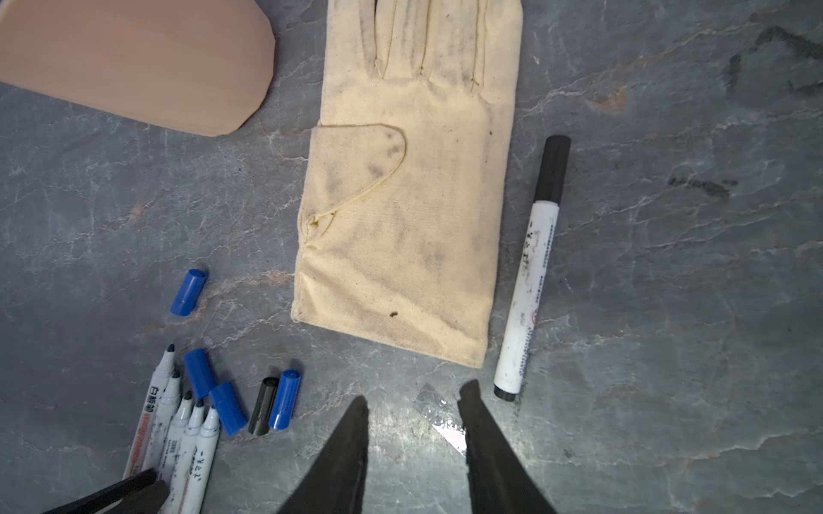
[request] Shifting the beige glove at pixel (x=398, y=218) which way, left or right in the camera view, would widen the horizontal gap between it and the black cap at pixel (x=558, y=143)?
[reply] Left
[request] If a printed copy of the photo were rotated by 180 degrees once, where would the black cap at pixel (x=558, y=143) be, left or right?
[reply] Left
